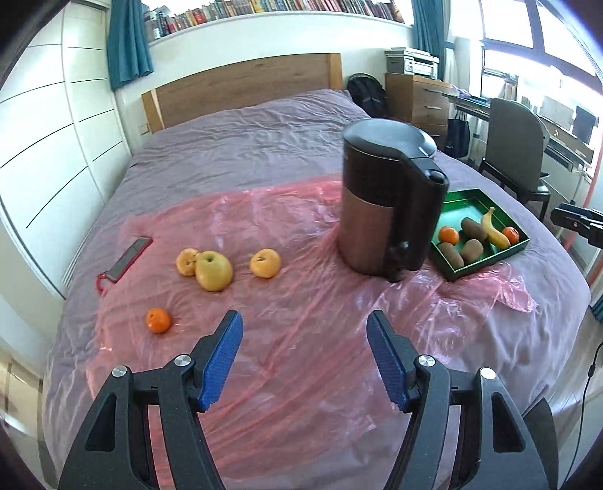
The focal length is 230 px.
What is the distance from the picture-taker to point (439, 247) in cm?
37.8

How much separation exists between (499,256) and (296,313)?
0.408 m

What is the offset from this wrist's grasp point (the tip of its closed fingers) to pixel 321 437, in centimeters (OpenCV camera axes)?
(2.3, 17.5, 7.3)

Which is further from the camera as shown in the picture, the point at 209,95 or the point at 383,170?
the point at 209,95

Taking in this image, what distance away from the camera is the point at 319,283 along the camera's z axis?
0.377 metres

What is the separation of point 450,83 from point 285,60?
1489 millimetres

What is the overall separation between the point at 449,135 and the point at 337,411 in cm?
197.3

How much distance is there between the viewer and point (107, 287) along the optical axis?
0.411m

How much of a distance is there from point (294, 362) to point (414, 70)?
2.113 m

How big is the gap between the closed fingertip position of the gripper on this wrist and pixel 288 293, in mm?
236

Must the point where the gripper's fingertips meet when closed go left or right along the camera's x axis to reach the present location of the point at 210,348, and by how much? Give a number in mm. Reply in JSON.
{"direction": "left", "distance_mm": 36}

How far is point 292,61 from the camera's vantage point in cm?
127.6

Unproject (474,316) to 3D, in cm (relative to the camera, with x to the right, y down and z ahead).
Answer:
(26.3, 9.5, 27.2)

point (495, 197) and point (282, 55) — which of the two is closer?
point (495, 197)

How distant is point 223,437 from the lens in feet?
0.676

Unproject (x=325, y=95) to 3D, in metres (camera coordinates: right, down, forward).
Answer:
(0.160, -1.084, 1.312)

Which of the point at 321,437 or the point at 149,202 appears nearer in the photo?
the point at 321,437

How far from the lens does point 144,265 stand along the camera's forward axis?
0.440 m

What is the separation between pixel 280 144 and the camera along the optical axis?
2.897 feet

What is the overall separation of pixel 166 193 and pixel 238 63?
1268mm

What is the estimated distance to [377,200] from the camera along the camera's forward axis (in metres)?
0.283

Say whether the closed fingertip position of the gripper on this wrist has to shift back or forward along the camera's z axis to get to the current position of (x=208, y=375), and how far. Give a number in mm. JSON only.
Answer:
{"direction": "back", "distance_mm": 60}

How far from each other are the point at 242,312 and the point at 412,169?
305mm

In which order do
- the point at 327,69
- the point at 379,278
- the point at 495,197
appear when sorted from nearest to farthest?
the point at 379,278 → the point at 495,197 → the point at 327,69

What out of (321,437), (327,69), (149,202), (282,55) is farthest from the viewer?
(327,69)

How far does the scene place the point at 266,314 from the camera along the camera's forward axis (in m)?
0.338

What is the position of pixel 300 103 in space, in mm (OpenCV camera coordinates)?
(-10, -951, 1238)
